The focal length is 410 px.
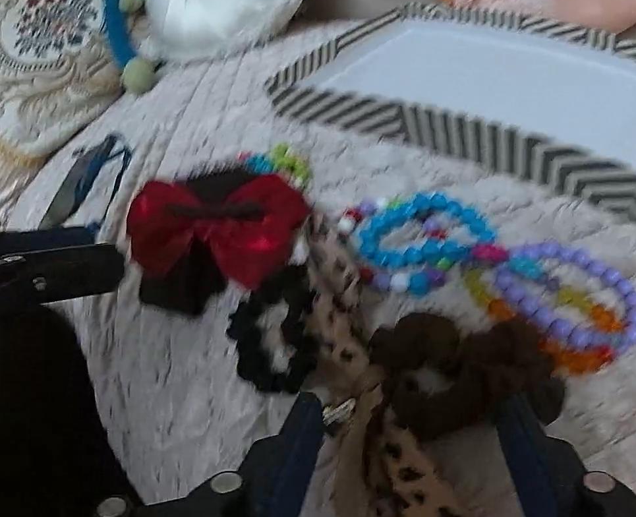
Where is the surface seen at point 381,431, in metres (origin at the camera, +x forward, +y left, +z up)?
(0.127, -0.020, -0.058)

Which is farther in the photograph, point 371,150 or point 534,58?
point 534,58

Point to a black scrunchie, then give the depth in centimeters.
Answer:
[269, 341], 19.6 centimeters

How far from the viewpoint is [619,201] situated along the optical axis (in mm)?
176

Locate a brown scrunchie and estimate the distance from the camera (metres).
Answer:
(466,367), 0.132 metres

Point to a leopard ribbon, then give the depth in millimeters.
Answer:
[401, 466], 111 millimeters

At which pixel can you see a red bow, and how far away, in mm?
(216, 225), 214 mm

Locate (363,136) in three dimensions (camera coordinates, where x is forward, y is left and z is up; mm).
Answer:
(297, -31, 92)

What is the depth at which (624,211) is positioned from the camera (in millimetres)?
177

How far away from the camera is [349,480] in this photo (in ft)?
0.378

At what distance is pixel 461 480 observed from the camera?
12.9 cm

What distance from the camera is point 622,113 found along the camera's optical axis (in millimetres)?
240

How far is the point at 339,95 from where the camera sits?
282mm

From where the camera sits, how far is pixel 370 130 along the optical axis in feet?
0.950

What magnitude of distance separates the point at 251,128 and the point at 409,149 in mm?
166

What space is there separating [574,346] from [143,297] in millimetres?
227

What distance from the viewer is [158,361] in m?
0.223

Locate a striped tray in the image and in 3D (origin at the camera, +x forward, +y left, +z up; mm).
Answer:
[493,143], at (216, -99, 70)

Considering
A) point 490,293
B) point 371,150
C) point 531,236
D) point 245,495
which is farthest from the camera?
point 371,150

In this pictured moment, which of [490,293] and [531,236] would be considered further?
[531,236]

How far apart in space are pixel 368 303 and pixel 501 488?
105 mm

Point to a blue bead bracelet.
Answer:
(420,242)

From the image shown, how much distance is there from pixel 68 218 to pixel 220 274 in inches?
11.16
